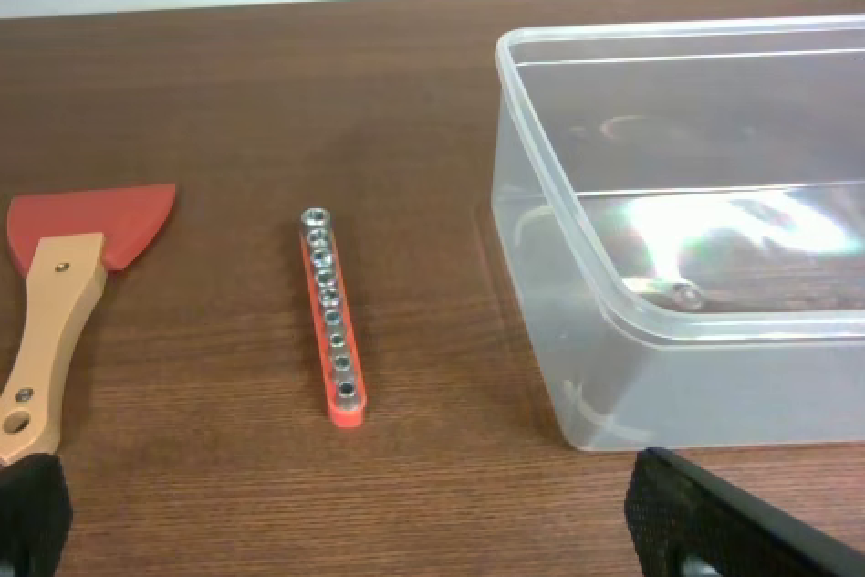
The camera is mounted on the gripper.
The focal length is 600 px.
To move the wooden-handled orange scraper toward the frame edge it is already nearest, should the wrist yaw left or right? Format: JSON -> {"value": "right"}
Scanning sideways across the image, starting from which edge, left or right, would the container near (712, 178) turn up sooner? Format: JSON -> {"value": "right"}
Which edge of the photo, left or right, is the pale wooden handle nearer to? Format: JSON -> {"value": "left"}
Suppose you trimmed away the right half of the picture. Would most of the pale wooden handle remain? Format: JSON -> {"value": "yes"}
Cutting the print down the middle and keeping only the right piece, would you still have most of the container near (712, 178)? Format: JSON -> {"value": "yes"}
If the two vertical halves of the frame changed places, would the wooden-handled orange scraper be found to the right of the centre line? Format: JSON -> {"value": "yes"}
